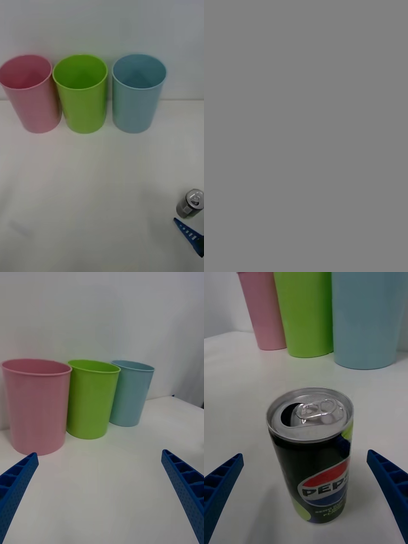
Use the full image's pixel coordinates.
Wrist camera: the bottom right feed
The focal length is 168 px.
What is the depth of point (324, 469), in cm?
9.4
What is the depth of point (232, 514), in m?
0.15
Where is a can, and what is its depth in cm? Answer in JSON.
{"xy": [312, 459], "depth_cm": 8.7}
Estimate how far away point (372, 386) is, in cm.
30.9
